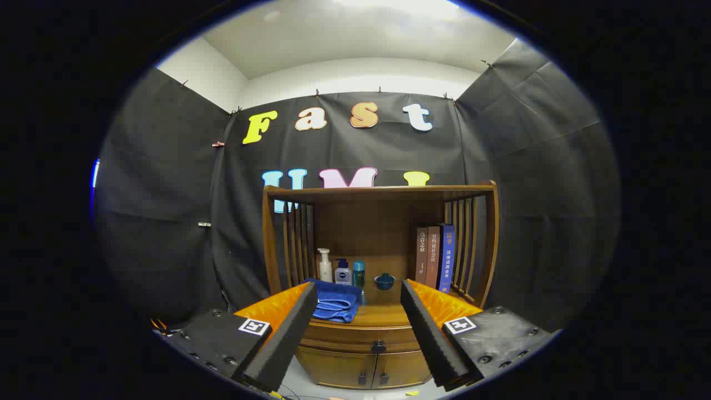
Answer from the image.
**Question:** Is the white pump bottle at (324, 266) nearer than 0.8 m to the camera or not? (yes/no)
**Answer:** Yes

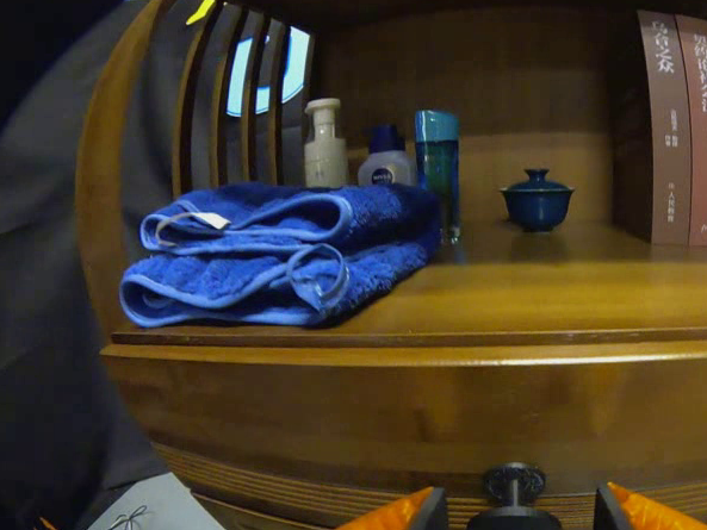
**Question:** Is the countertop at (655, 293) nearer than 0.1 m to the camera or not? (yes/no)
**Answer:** No

